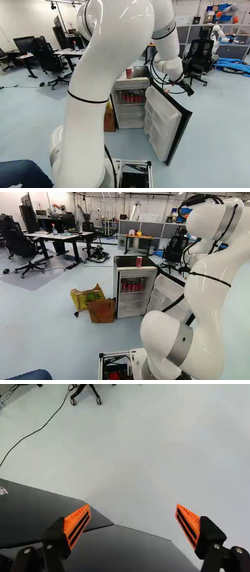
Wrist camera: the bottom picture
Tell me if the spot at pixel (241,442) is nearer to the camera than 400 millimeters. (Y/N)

N

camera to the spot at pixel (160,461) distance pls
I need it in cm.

102.2 centimeters

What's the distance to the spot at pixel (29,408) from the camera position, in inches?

69.4 inches

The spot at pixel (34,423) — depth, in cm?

161.0 centimeters

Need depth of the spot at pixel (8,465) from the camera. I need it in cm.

143.8 centimeters

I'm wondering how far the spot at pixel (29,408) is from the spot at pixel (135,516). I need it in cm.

225.0 centimeters

